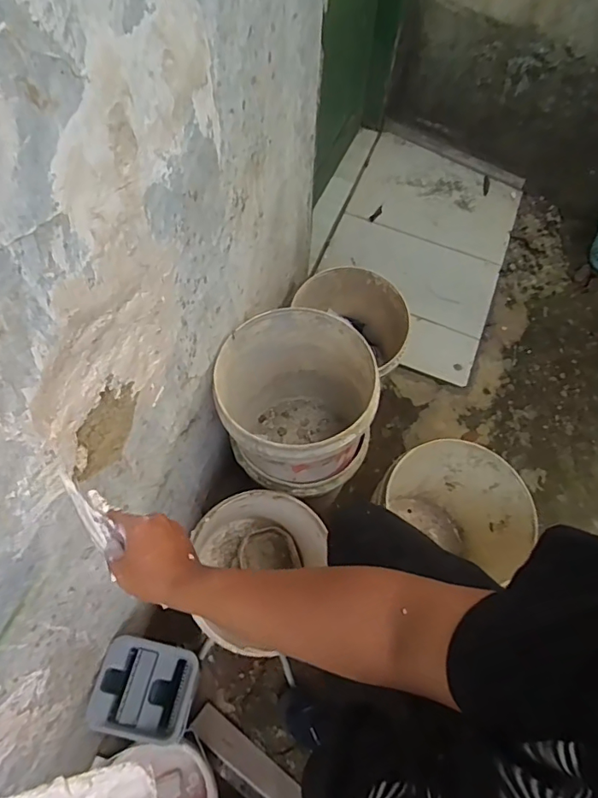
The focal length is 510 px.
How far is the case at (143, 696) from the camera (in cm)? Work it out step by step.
Endpoints: (156, 641), (130, 741)
Actual size ~ 19.8 cm
Size in the image = sqrt((156 - 130)**2 + (741 - 641)**2) = 103 px
Distance from the camera = focal length * actual size / size in the image = 510 * 19.8 / 103 = 98.0 cm
